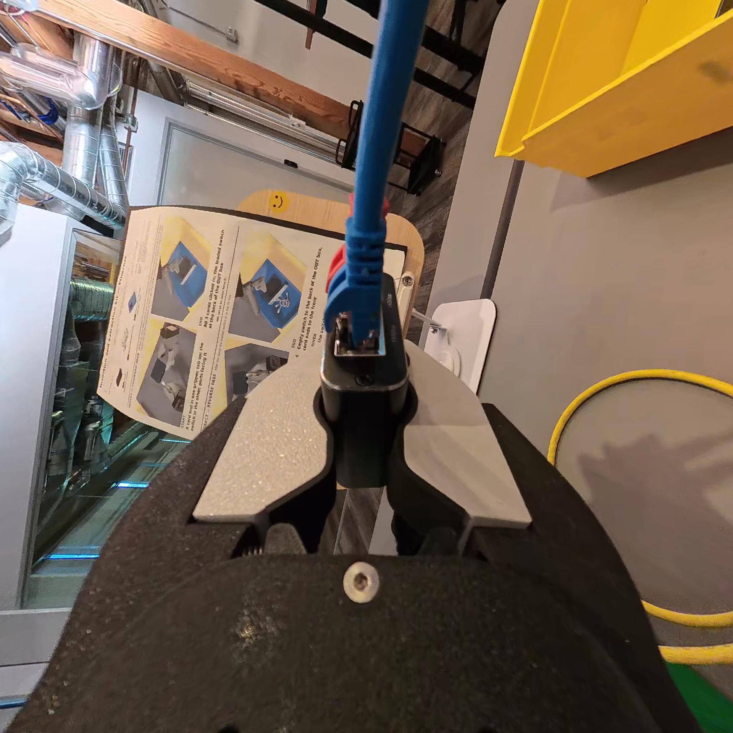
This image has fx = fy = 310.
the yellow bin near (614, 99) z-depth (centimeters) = 20
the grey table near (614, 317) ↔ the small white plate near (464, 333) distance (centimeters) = 20
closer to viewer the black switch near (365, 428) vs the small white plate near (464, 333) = black switch
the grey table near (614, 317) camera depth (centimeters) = 27
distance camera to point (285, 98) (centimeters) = 236
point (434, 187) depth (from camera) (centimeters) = 237
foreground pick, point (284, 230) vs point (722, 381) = point (722, 381)
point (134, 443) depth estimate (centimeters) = 491
